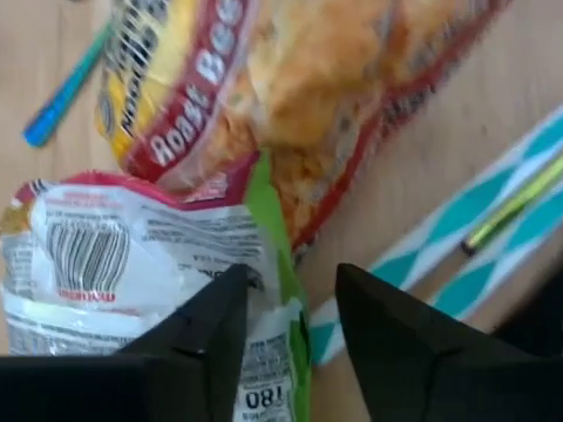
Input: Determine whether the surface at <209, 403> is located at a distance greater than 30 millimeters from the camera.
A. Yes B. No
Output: A. Yes
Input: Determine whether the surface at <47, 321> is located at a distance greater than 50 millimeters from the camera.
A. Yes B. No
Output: A. Yes
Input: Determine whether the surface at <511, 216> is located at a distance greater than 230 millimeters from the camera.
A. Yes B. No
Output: B. No
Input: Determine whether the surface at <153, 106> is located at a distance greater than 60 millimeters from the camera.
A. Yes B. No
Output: A. Yes
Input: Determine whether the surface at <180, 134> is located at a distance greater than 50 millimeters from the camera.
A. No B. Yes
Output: B. Yes
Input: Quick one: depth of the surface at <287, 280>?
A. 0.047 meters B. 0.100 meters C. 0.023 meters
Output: B. 0.100 meters
